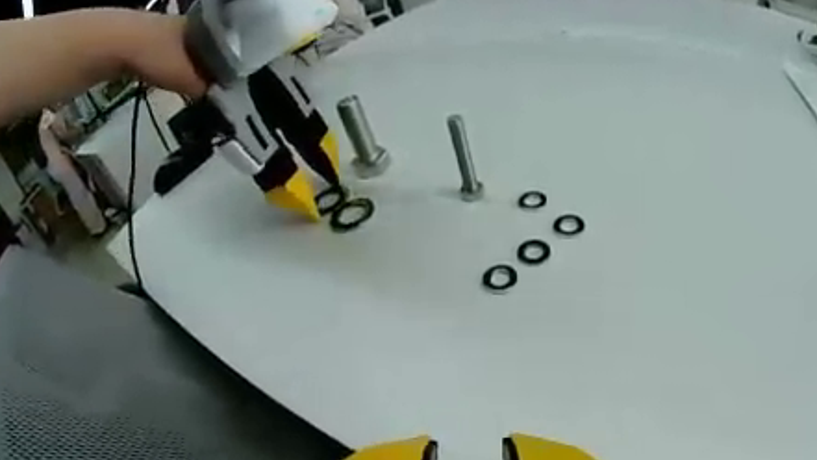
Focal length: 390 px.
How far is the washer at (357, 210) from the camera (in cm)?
29.9
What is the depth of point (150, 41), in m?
0.168
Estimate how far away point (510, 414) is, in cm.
16.4
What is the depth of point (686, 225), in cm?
21.1
